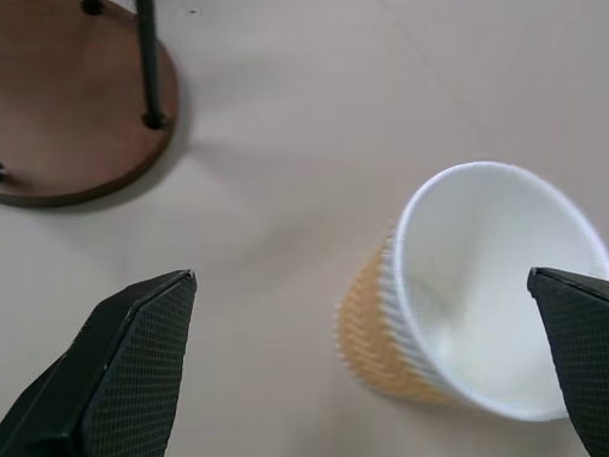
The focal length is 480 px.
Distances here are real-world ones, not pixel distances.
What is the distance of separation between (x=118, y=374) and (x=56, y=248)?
5.45 inches

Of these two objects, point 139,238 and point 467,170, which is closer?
point 467,170

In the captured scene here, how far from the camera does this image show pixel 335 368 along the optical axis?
196 mm

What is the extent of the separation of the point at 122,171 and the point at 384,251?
0.110m

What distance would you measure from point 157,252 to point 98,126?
57 millimetres

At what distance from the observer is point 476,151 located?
0.856ft

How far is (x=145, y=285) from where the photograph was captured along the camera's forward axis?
0.290 feet

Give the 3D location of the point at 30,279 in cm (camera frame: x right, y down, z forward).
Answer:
(-10.2, 1.9, 17.7)

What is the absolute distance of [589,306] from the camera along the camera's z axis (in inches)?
3.14

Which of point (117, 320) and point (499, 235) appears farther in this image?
point (499, 235)

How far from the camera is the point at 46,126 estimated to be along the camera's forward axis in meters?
0.189

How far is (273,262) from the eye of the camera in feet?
0.675

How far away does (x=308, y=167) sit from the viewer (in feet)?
0.745

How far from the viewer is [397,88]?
0.856 feet

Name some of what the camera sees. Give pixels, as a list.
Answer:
- cup [475, 296]

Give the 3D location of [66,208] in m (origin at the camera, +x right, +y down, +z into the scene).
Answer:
(-0.094, -0.008, 0.189)

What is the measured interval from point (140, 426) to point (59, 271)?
130 mm
